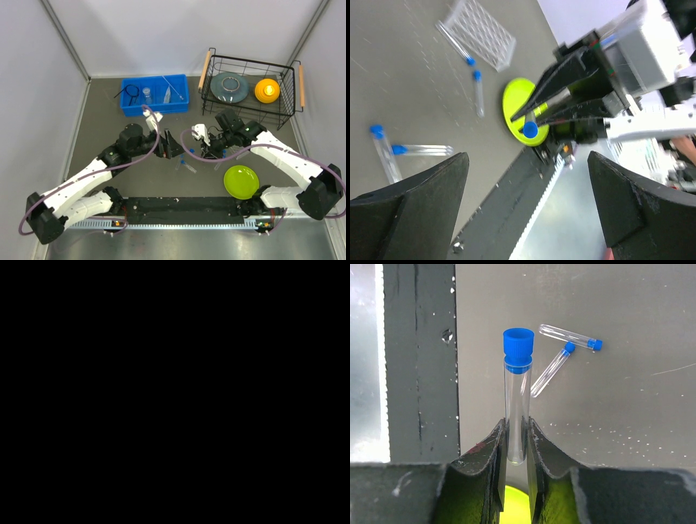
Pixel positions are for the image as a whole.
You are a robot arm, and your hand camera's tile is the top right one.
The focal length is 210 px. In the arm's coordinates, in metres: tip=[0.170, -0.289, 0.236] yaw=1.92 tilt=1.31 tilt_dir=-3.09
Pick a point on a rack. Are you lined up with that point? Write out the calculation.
Rack: at (482, 35)
Going straight down, the gripper lands at: (412, 176)
Offset right in the image ≈ 0.085 m
Offset up in the image ≈ 0.288 m
Image right, in the arm's axes = (cos(yaw), sin(yaw)) = (cos(1.92), sin(1.92)) = (-0.342, 0.940)
Image up, in the arm's axes = (-sin(yaw), cos(yaw)) = (-0.940, -0.342)
Move = offset right × image right + offset up × image up = 0.085 × (-0.342, 0.940) + 0.288 × (-0.940, -0.342) = (-0.300, -0.019) m
Target = tip + move = (0.170, -0.289) + (-0.300, -0.019) = (-0.130, -0.308) m
Length of the move = √((-0.300)² + (-0.019)²) = 0.301 m
Lined up (within 0.02 m)? 0.301 ≥ 0.02, so no
